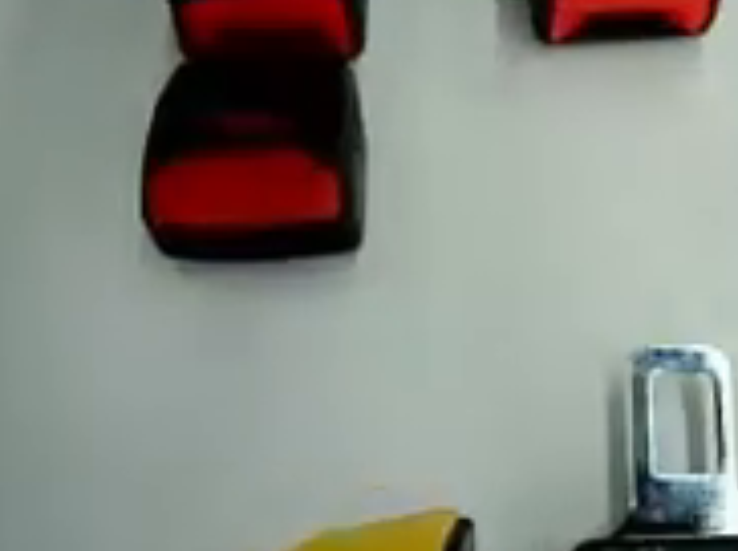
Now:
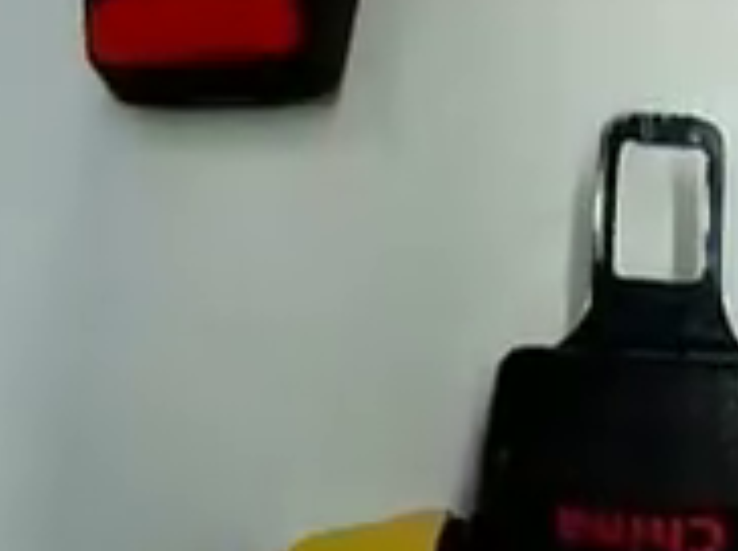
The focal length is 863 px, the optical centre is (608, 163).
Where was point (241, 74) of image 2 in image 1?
[283, 235]
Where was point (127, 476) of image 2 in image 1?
out of view
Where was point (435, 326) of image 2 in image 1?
[475, 439]
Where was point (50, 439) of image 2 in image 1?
out of view
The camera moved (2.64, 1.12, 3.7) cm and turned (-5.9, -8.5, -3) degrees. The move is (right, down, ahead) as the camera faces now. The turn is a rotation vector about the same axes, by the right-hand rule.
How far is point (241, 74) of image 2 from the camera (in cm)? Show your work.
In image 1: (283, 235)
Lens distortion: too large to triangulate
Estimated depth ~ 14.9 cm
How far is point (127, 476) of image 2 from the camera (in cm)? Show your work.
In image 1: out of view, so can't triangulate
Estimated depth ~ 13.3 cm
